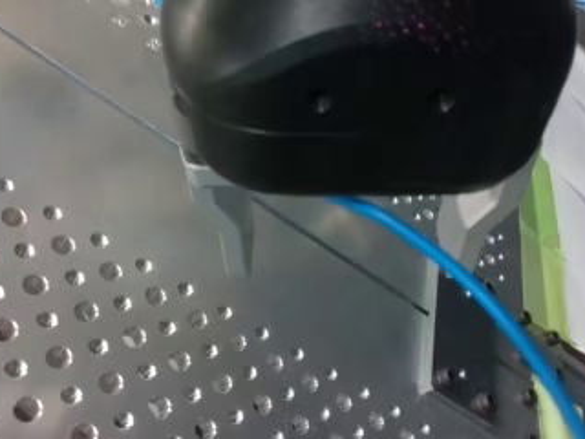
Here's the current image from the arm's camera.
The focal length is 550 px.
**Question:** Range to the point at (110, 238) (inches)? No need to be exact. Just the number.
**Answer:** 9

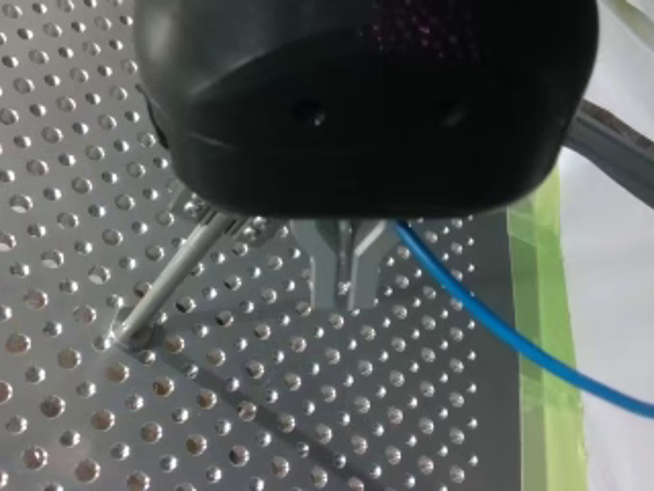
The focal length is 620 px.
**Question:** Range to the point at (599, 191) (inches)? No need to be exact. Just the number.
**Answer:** 20

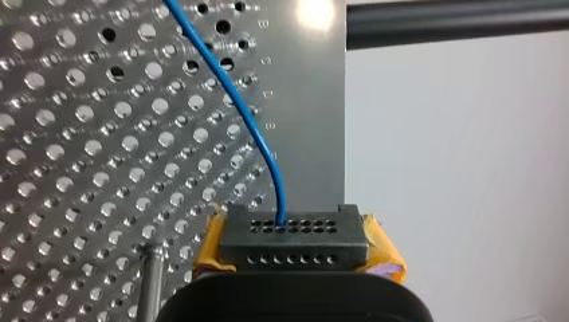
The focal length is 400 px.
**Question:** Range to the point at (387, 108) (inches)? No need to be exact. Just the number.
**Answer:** 32

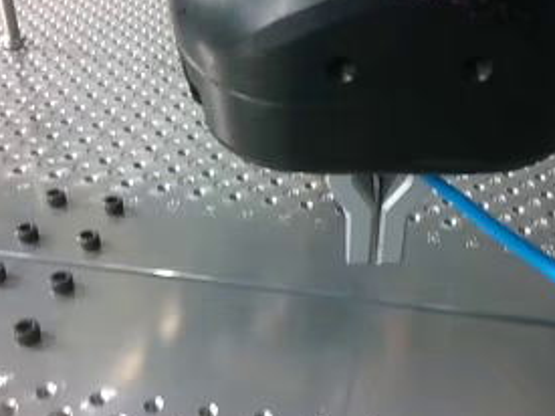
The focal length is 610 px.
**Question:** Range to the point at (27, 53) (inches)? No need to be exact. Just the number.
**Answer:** 19

